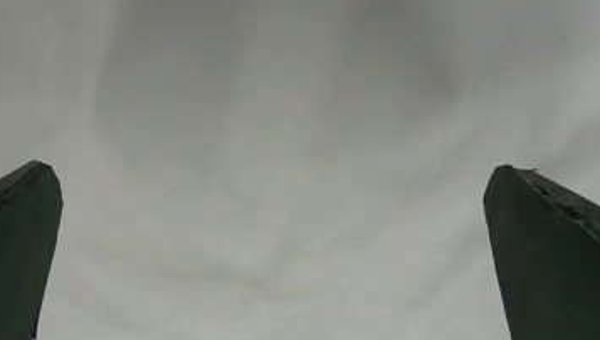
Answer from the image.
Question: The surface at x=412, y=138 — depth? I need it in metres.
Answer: That's 0.175 metres.

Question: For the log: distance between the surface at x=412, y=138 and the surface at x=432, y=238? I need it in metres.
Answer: Best guess: 0.031 metres.

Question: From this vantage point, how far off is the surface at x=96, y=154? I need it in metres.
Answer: About 0.176 metres.

